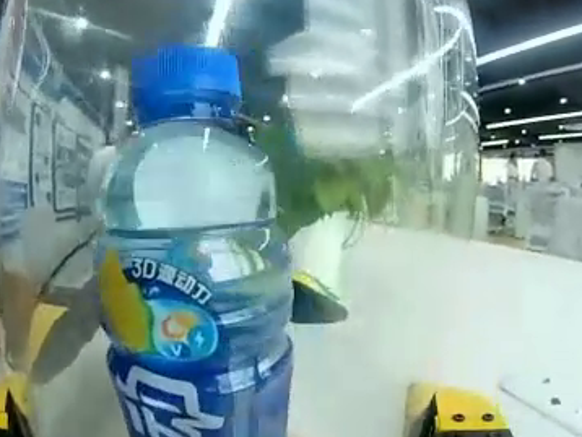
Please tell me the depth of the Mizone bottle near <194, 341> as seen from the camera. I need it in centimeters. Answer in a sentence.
In this image, the depth of the Mizone bottle near <194, 341> is roughly 8.4 centimeters.

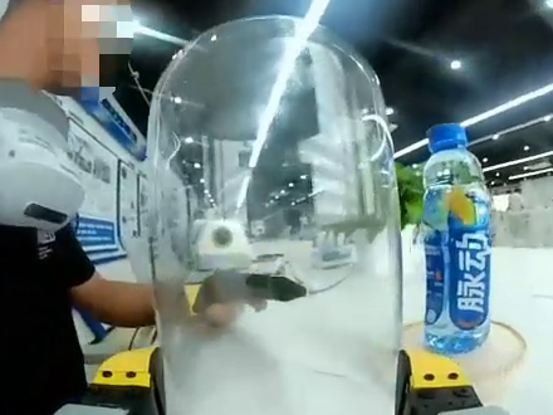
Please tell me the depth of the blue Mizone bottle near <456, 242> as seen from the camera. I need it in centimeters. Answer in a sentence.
In this image, the depth of the blue Mizone bottle near <456, 242> is roughly 18.0 centimeters.

